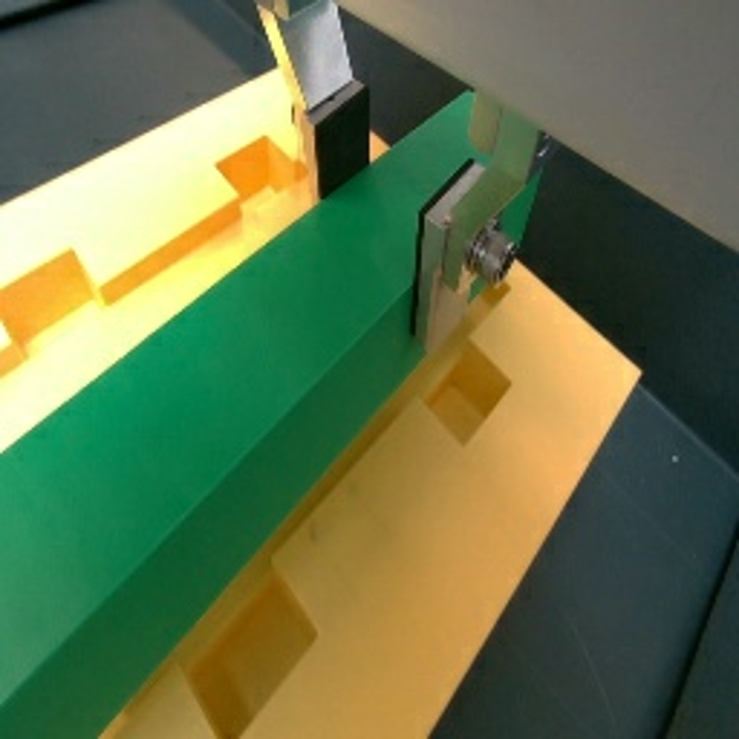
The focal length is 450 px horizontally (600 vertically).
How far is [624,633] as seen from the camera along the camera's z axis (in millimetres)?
194

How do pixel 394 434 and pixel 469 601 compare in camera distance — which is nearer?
pixel 469 601

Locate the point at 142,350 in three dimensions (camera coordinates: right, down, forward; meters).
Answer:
(-0.052, -0.003, 0.106)

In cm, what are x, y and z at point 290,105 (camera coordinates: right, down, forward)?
(-4.0, -11.1, 25.2)

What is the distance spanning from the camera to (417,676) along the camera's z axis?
129mm

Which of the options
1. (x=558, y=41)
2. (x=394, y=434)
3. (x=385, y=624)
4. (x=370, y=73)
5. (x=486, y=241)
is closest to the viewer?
(x=558, y=41)

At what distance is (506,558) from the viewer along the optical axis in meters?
0.147

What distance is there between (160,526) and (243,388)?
0.093 ft

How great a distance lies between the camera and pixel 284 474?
113 millimetres

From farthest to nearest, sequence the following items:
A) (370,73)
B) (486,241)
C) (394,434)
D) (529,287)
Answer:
(370,73), (529,287), (394,434), (486,241)

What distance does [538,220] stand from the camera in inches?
10.52

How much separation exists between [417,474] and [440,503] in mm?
11

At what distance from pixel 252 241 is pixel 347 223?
96 mm

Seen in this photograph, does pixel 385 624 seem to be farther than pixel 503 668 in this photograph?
No

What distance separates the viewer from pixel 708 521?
0.222 m

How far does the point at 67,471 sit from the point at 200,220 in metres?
0.132

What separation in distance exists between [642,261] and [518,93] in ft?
0.693

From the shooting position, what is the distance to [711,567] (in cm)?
21.1

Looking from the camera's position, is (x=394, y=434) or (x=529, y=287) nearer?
(x=394, y=434)

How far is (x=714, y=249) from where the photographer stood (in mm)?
212

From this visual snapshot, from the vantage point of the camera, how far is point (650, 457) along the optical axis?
23.5 centimetres

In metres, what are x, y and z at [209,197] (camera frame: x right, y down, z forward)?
(-0.072, -0.061, 0.212)

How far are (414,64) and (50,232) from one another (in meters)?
0.222
